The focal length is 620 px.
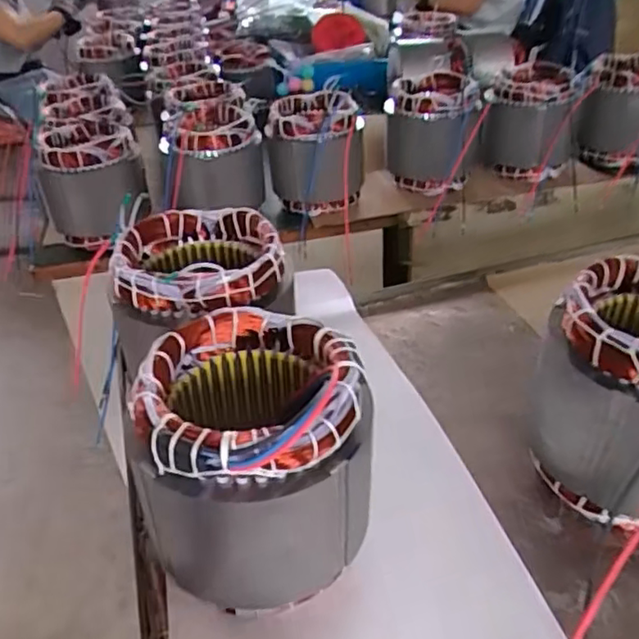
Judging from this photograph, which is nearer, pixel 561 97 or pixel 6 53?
pixel 561 97

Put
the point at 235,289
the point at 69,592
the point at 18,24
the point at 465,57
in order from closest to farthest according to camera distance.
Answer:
the point at 235,289
the point at 69,592
the point at 465,57
the point at 18,24

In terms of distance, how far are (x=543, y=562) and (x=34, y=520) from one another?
4.534 feet

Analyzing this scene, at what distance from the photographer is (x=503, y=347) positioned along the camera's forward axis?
0.668 m

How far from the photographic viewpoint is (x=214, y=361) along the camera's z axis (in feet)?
1.471

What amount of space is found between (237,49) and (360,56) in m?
0.318

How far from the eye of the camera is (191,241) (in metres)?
0.603

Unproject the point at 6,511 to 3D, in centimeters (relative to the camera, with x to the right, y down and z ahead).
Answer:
(-77.1, 47.4, 154.0)

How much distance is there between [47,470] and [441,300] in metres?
1.330

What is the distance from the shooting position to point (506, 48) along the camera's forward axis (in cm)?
149.7

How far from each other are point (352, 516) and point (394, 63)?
1323 mm

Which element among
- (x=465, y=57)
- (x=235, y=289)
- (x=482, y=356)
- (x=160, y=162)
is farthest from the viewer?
(x=465, y=57)

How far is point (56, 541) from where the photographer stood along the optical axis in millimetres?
1424

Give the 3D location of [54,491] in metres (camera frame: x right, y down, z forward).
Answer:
(-0.675, 0.439, 1.591)

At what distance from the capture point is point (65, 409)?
6.136 ft

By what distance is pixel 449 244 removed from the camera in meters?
1.182

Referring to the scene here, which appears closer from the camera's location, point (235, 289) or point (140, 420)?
point (140, 420)

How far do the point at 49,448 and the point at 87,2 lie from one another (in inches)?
60.74

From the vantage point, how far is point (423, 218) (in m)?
1.101

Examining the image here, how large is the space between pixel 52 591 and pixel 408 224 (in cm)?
105.8

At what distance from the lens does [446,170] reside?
110.8 cm

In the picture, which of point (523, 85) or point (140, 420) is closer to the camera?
point (140, 420)

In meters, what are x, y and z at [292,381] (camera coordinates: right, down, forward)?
(-0.020, 0.044, 0.446)
